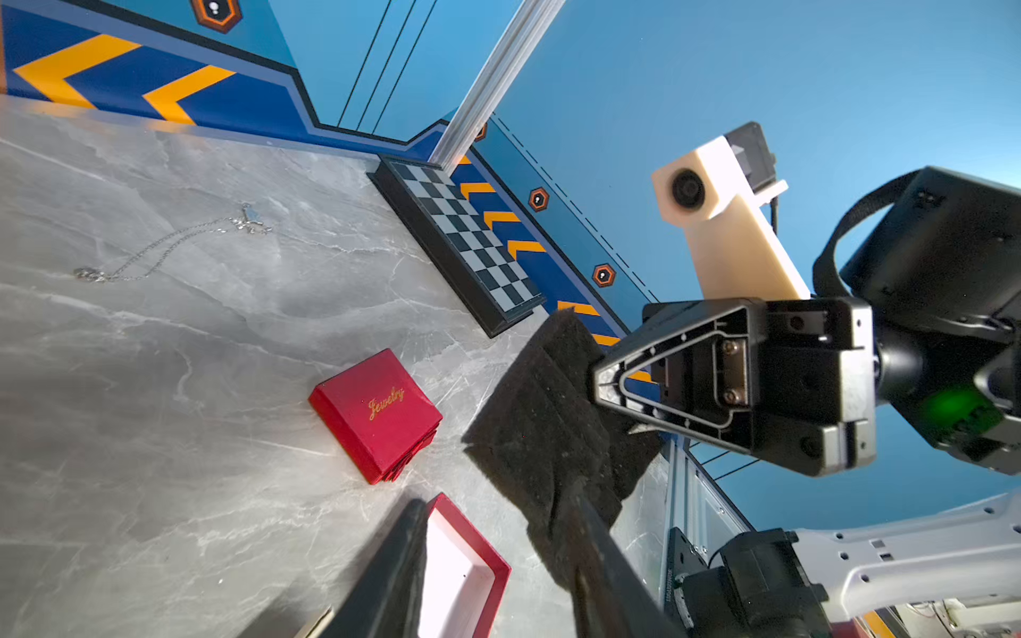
What's the actual width across the red box near column 377, row 410?
[a] 3 in
[b] 5 in
Answer:
a
